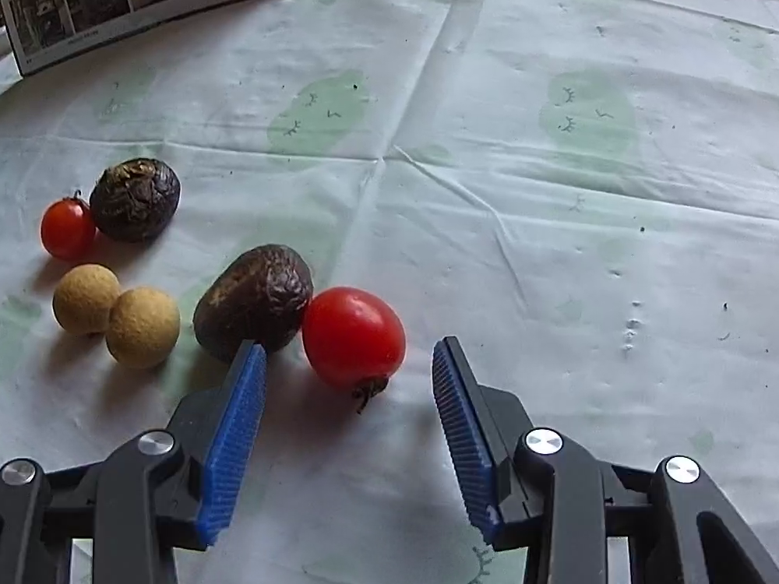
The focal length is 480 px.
If you're looking at the dark wrinkled fruit at (260, 300) in the image and want to look at the red tomato at (70, 230) next, which way do you shift your gaze, right or left?
left

From the camera's view, can you rule out the dark wrinkled fruit at (260, 300) being to the left of the red tomato at (70, 230)?
yes

